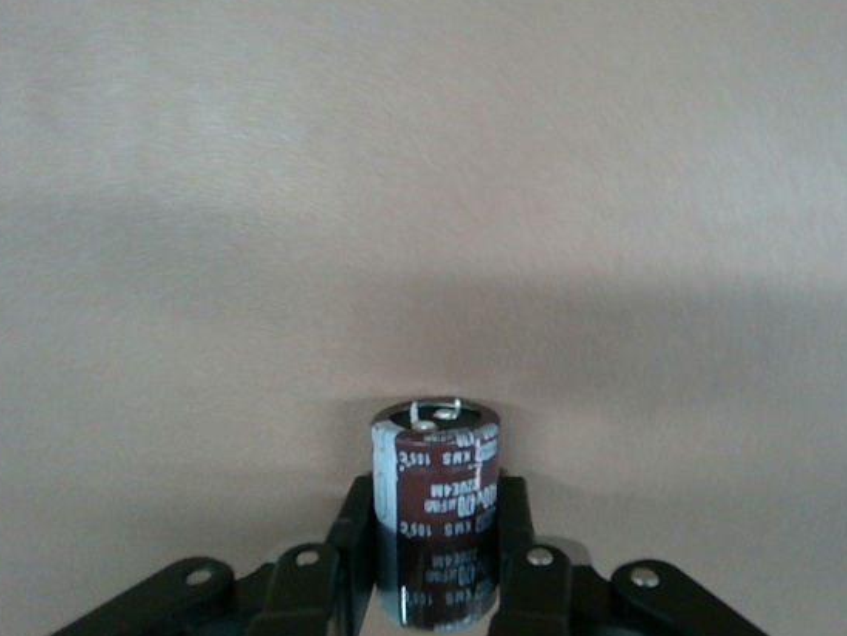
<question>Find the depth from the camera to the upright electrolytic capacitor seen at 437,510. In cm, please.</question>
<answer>It's 13 cm away.</answer>
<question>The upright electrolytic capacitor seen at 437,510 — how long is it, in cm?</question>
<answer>It comes to about 5 cm.</answer>
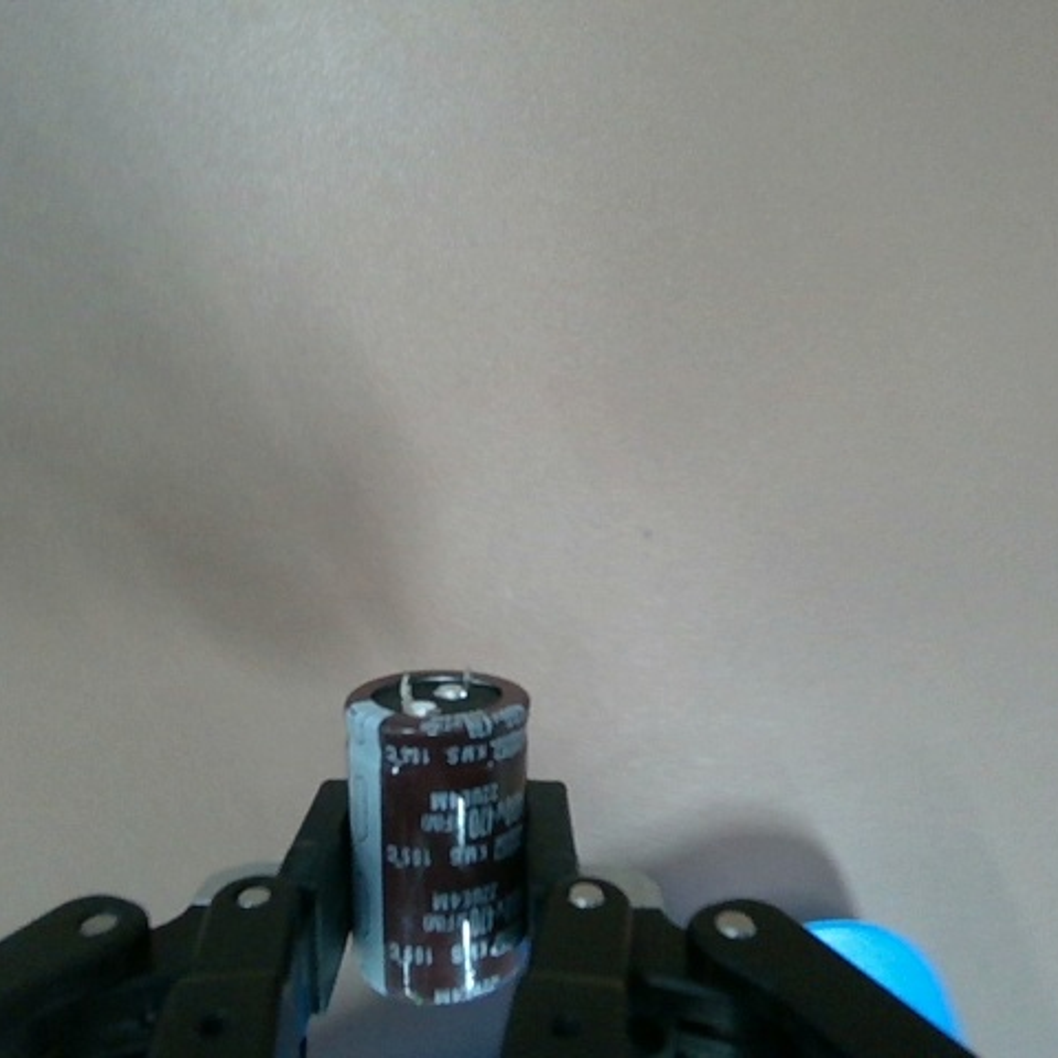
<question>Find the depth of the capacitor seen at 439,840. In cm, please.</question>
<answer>It's 13 cm away.</answer>
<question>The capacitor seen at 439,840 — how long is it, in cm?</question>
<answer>It comes to about 5 cm.</answer>
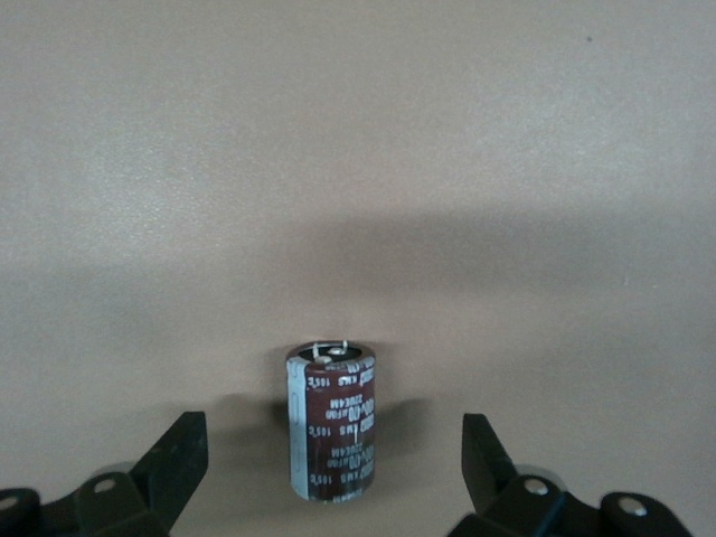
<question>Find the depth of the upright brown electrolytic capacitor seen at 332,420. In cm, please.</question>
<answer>It's 14 cm away.</answer>
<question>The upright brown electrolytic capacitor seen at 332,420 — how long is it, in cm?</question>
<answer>It comes to about 5 cm.</answer>
